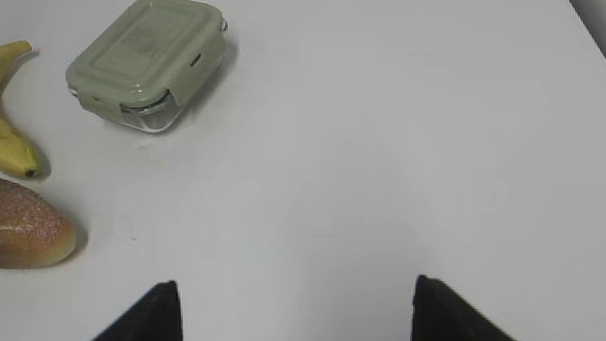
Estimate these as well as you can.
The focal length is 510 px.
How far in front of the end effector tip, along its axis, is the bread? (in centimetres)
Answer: Roughly 22.5 centimeters ahead of the tips.
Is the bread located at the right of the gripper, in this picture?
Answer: no
